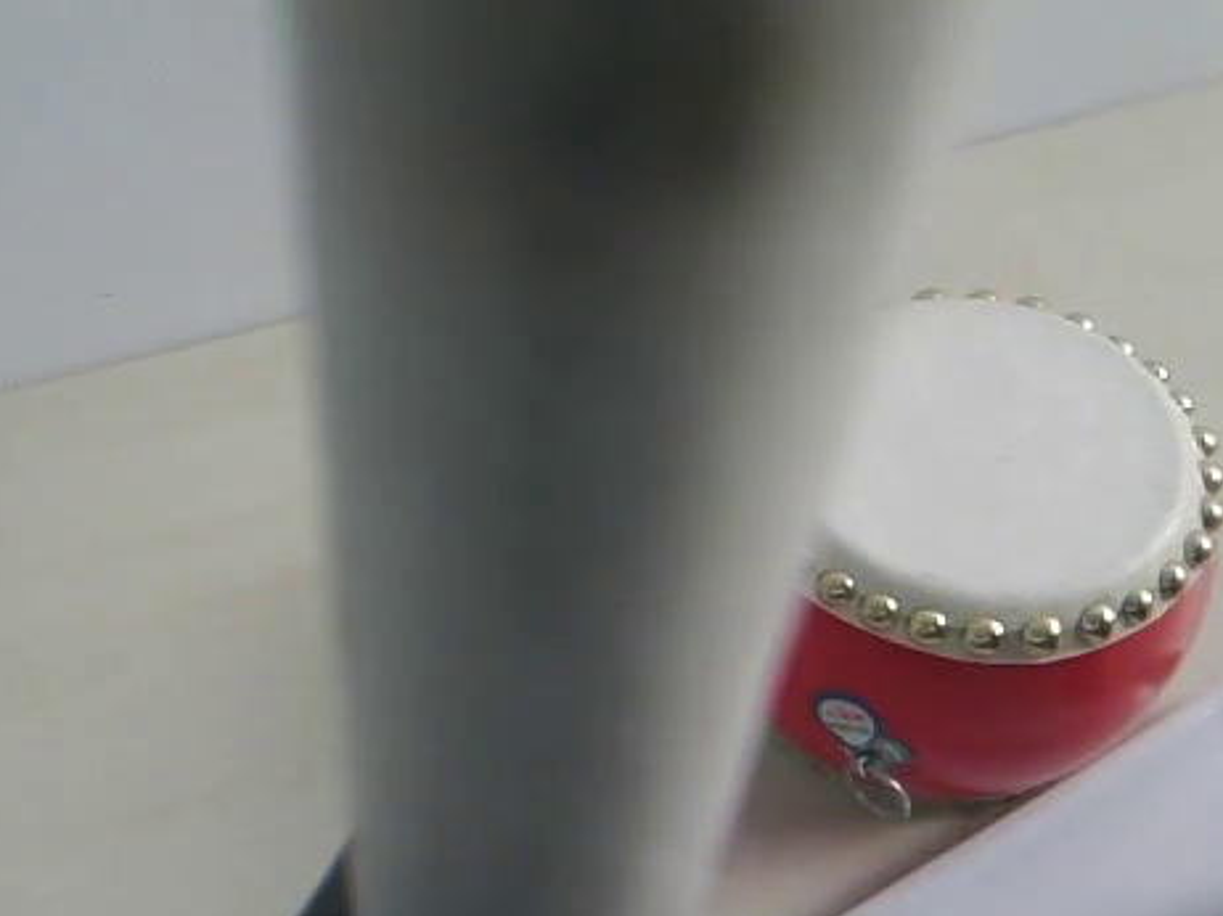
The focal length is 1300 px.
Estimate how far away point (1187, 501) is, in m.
0.35
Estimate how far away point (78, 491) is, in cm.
53.9
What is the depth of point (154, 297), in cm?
55.5
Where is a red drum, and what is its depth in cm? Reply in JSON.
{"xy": [1012, 546], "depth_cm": 34.2}
